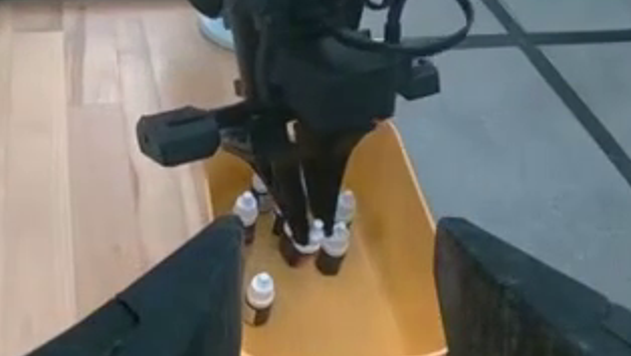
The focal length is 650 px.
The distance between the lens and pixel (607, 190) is 1.83 metres.
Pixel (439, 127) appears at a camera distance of 1.87 metres.
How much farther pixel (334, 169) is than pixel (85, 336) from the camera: 0.33 metres.
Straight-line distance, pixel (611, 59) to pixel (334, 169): 2.17 metres.
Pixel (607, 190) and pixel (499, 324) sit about 1.91 metres from each other.
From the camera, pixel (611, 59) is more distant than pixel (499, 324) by 2.20 metres.
